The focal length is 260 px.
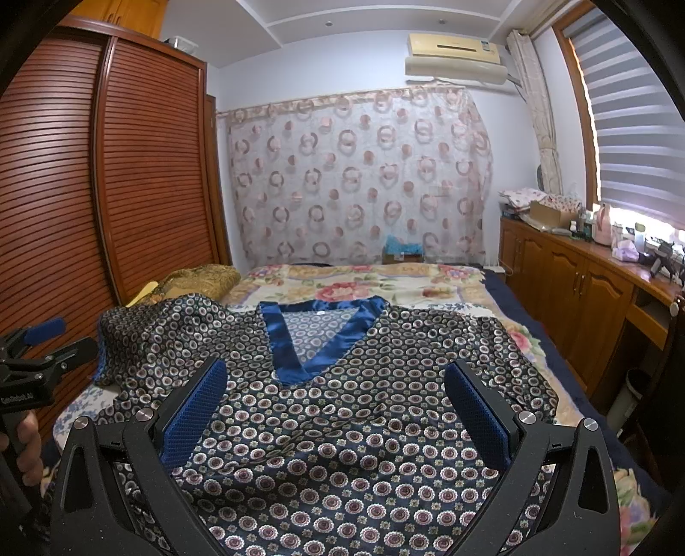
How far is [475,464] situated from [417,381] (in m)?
0.133

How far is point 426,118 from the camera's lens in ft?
5.769

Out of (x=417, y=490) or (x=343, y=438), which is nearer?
(x=417, y=490)

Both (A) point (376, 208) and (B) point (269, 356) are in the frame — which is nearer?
(B) point (269, 356)

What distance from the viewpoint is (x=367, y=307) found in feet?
1.487

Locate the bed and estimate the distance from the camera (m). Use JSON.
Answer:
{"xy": [385, 282], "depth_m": 1.347}

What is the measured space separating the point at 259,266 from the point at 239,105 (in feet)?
5.220

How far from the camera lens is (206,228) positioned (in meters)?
1.329

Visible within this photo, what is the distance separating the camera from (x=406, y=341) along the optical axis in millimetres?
379

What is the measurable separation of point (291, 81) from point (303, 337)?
2352 millimetres

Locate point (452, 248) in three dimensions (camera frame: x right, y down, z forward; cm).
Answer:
(98.8, -29.1, 207.9)

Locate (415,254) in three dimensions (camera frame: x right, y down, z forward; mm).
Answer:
(629, -226, 2010)

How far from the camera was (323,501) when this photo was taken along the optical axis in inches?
6.47

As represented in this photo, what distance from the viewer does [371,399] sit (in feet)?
0.915

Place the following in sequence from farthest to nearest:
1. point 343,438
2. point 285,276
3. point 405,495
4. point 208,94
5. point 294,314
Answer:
point 208,94 → point 285,276 → point 294,314 → point 343,438 → point 405,495

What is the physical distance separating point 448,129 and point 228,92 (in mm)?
2047

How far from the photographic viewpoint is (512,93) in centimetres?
148.1

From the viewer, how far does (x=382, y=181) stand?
2032 mm
